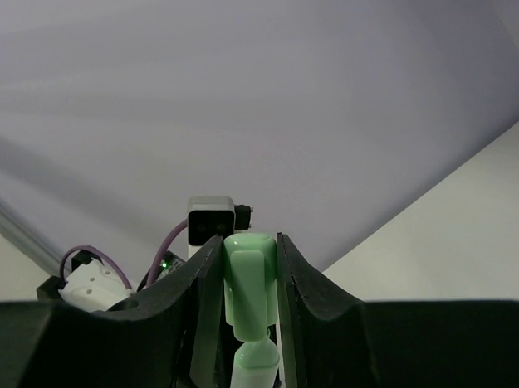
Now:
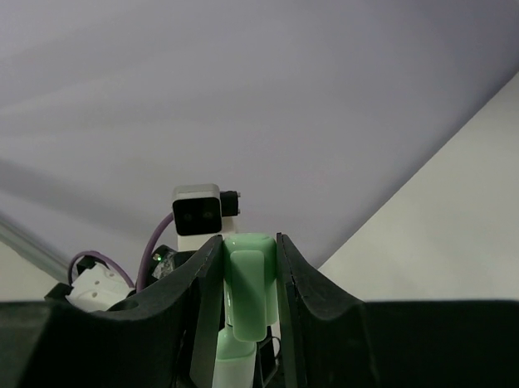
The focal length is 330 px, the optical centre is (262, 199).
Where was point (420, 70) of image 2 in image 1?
[429, 106]
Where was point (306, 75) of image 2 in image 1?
[321, 96]
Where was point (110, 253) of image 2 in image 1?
[107, 250]
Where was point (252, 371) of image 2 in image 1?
moved
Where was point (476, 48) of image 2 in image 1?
[482, 93]
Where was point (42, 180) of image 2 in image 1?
[42, 167]
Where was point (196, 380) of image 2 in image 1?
on the gripper
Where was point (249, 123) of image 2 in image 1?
[260, 137]
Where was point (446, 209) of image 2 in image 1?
[443, 243]
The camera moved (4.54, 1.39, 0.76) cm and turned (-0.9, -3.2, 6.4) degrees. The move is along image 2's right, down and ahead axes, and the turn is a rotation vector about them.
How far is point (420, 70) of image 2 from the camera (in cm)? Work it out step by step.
In image 1: (429, 106)
Lens distortion: small
With the camera's turn undone = (429, 106) rotated by (0.9, 3.2, -6.4) degrees = (441, 78)
Disparity in x = 441 - 420 = 21 px
Pixels from centre = 441 - 262 = 179 px
Depth = (focal length * move right - pixels from centre * move ahead) / disparity = (330 * 4.54 - 179 * 0.76) / 21 = (1498.2 - 136.04) / 21 = 1362.16 / 21 = 64.9 cm
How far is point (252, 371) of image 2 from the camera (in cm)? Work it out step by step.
In image 1: it moved, so can't triangulate
Estimated depth: about 17.3 cm
